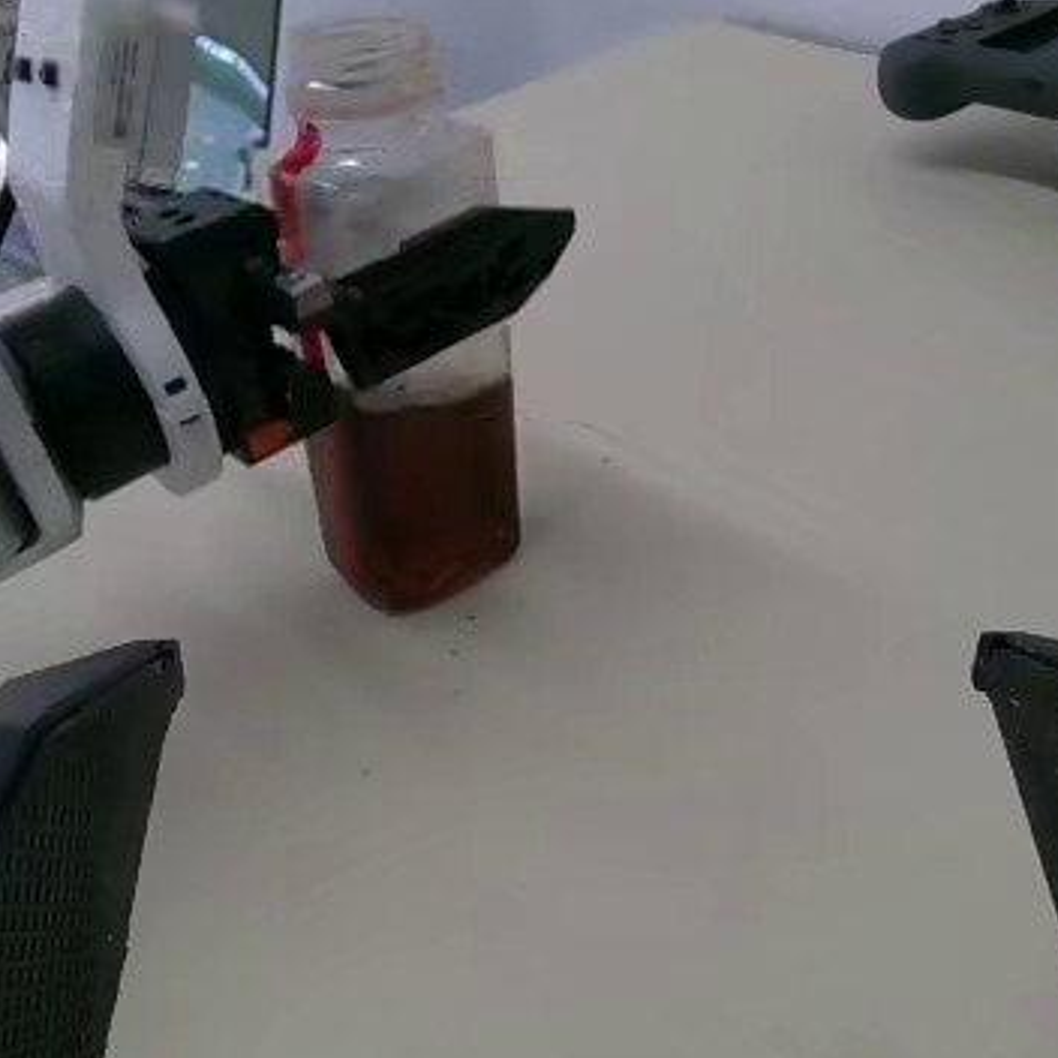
The width of the dark drink @ (413, 482) is 6.2 cm.
